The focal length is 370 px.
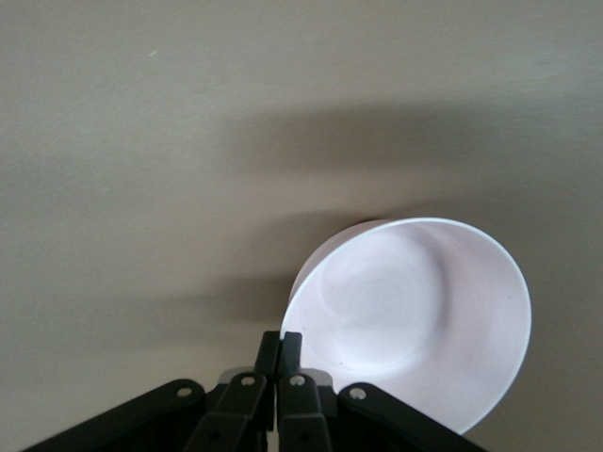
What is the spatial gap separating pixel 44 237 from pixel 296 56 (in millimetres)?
165

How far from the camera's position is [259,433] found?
10.8cm

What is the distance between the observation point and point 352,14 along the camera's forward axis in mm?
171

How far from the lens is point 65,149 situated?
7.29 inches

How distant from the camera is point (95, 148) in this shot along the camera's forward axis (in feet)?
0.608

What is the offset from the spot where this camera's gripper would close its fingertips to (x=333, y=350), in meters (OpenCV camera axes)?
(0.026, 0.005, 0.038)

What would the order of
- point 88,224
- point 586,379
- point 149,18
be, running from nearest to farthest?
1. point 149,18
2. point 88,224
3. point 586,379

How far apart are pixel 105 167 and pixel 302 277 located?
0.118 metres

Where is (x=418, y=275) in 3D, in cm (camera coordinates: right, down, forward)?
(6.1, 2.4, 19.6)

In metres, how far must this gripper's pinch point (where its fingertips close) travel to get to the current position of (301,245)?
0.065

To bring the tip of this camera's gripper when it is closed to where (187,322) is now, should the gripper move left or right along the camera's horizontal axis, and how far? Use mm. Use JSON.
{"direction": "left", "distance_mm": 57}

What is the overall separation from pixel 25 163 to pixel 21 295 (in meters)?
0.076

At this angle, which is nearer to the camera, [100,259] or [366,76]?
[366,76]

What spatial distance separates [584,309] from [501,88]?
0.452 ft

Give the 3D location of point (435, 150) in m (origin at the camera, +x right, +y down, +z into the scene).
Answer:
(0.068, -0.041, 0.187)

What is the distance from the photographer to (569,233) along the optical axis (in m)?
0.200

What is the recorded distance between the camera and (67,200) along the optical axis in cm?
19.2

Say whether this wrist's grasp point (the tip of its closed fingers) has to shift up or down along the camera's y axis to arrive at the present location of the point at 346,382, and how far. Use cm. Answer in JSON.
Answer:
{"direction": "down", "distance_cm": 2.3}

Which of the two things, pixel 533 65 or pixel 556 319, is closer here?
pixel 533 65

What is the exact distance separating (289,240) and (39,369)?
172mm

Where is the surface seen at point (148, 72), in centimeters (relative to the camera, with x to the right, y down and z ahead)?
(-7.6, -7.7, 17.6)

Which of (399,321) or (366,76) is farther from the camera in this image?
(399,321)

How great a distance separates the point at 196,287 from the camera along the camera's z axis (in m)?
0.206

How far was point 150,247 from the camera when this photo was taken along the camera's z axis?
0.653ft

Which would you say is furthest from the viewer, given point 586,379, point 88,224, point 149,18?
point 586,379

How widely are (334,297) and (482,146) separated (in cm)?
11.0

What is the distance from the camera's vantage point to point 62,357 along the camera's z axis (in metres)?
0.216
